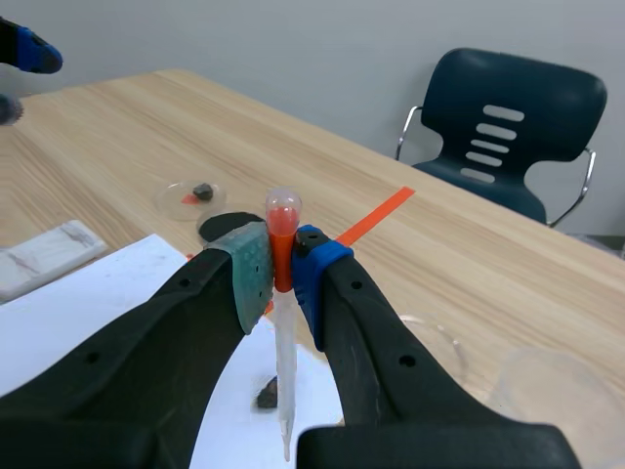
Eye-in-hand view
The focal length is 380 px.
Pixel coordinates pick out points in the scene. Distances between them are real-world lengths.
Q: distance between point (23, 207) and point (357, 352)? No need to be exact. 54 centimeters
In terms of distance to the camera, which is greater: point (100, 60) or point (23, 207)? point (100, 60)
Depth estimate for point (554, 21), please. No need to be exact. 101 centimeters
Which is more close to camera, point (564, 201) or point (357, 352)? point (357, 352)
